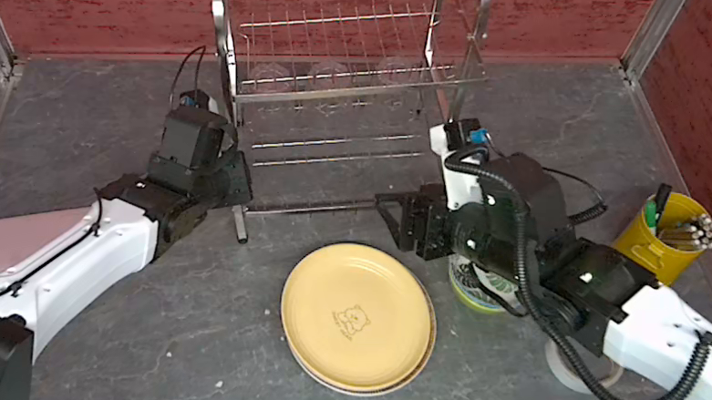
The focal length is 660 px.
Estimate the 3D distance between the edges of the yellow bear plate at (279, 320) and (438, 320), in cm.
21.2
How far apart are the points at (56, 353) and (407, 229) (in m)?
0.519
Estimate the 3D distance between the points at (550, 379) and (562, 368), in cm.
2.9
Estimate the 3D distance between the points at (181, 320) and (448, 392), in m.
0.369
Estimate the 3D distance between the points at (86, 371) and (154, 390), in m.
0.096
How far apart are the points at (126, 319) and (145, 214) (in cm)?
36.8
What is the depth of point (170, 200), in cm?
64.5
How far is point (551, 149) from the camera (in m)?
1.111
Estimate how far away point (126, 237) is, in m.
0.584
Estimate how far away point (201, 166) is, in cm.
70.3
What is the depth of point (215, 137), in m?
0.704
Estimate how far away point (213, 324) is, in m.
0.916
